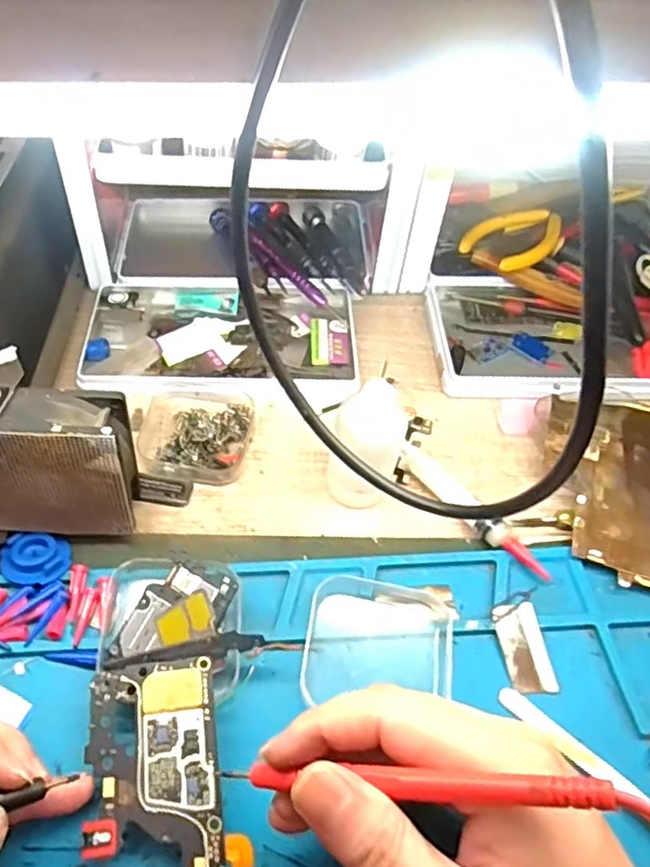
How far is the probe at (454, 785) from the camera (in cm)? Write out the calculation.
Opposite edges: (249, 773), (615, 797)
Actual size ≈ 10.7 cm
Apparent size = √((615 − 249)² + (797 − 773)²) = 367 px
Focal length ≈ 630 px
Depth = focal length × actual size ÷ apparent size = 630 × 10.7 ÷ 367 = 18.4 cm
